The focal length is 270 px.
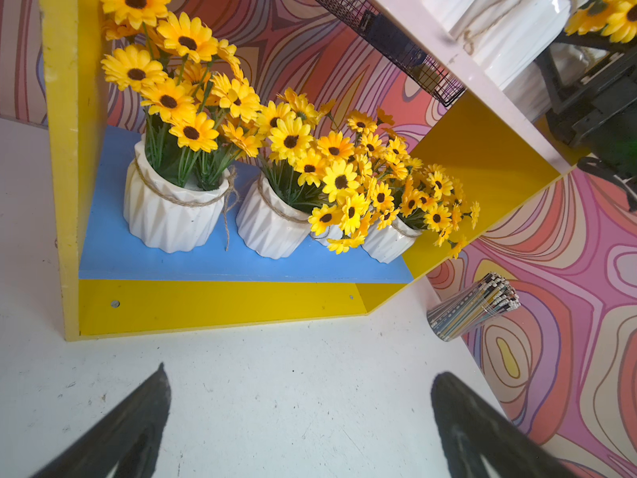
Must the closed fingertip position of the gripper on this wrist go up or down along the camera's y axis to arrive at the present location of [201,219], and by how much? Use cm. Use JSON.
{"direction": "up", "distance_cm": 6.6}

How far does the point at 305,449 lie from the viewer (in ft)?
1.207

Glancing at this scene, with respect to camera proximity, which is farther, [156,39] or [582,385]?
[582,385]

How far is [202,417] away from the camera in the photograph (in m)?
0.319

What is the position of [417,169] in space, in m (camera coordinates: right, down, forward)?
(0.166, -0.112, 0.469)

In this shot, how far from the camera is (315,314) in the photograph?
0.502m

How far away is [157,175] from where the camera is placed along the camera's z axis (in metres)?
0.210

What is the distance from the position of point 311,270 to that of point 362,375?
246 mm

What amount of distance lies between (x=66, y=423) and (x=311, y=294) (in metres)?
0.370

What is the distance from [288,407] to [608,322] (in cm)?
70.0

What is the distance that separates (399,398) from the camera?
1.681 feet

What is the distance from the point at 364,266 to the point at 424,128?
528mm

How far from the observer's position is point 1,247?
29.4 centimetres

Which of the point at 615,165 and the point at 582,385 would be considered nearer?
the point at 615,165

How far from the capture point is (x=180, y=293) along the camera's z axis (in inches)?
14.84

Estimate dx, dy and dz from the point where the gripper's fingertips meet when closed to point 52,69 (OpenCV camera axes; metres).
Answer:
(-0.113, -0.121, 0.014)

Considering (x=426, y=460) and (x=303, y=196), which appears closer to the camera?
(x=303, y=196)

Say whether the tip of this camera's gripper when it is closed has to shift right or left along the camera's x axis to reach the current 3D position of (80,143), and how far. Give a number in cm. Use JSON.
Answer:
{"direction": "left", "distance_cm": 13.1}

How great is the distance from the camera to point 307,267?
36.7 cm

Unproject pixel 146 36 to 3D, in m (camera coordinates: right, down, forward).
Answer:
(-0.117, -0.129, 0.171)

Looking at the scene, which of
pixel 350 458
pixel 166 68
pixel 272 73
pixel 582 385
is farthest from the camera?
pixel 582 385

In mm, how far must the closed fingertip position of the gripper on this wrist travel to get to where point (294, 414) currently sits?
345

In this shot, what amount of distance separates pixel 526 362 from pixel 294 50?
2.869 feet

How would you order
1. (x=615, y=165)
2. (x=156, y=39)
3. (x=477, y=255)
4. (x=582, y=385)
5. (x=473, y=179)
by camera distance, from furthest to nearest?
(x=477, y=255), (x=582, y=385), (x=473, y=179), (x=615, y=165), (x=156, y=39)

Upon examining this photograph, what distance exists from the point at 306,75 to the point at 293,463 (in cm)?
62.5

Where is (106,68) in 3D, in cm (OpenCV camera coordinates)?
(-13.7, -10.3, 16.1)

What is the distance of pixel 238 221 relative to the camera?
327 millimetres
